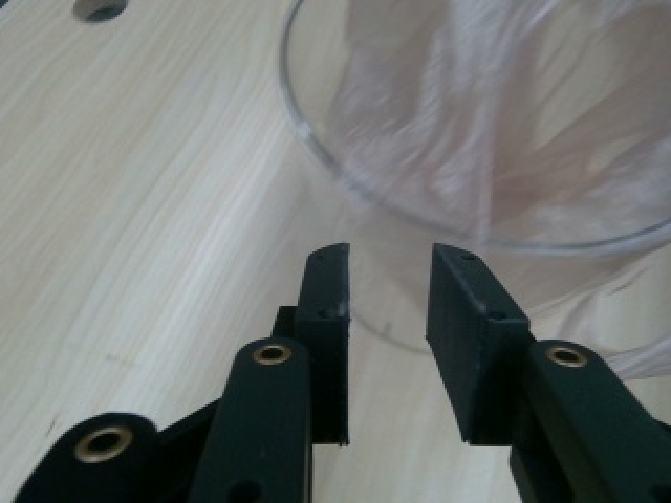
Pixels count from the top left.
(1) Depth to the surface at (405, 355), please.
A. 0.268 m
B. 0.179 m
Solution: A
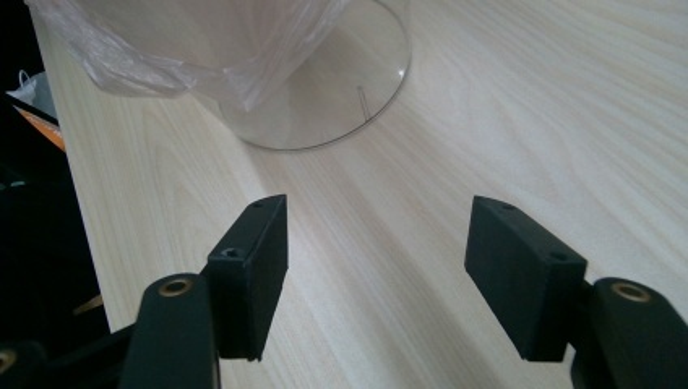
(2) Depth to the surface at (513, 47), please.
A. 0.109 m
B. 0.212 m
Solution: B
